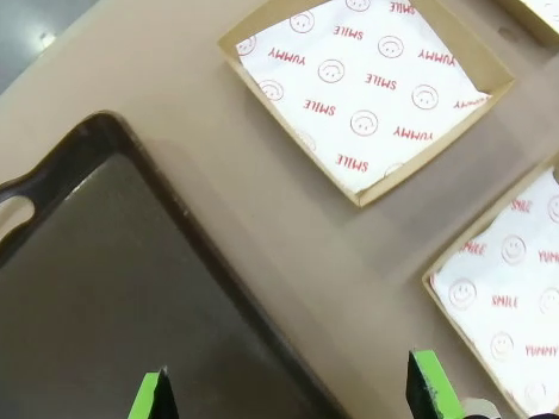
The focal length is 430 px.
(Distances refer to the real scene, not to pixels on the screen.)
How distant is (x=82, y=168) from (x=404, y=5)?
0.26m

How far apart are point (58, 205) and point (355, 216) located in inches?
8.37

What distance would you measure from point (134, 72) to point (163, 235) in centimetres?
12.9

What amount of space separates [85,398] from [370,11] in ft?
1.11

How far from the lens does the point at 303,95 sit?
274 millimetres

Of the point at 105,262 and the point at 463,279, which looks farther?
the point at 105,262

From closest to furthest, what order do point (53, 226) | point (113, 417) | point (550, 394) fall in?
point (550, 394) → point (113, 417) → point (53, 226)

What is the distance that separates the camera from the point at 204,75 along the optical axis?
0.960ft

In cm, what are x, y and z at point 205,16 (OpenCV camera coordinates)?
(-5.6, -14.7, 30.2)

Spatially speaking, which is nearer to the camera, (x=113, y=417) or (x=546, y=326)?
(x=546, y=326)

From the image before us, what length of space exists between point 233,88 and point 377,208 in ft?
0.41

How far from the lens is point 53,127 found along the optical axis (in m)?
0.31

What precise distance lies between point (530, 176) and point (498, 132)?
38 mm

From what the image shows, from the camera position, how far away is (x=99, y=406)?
0.26 metres

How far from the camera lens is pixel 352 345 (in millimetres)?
249

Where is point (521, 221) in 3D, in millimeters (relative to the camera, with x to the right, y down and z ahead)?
(153, 6, 244)

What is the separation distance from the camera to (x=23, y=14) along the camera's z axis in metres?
1.02

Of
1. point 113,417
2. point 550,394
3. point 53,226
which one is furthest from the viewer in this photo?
point 53,226

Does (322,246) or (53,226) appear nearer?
(322,246)

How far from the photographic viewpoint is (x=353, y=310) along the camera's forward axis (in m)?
0.25

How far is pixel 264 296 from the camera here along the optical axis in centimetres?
26.1

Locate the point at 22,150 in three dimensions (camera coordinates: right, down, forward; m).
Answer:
(-0.211, -0.051, 0.310)

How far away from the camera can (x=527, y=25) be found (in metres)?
0.26
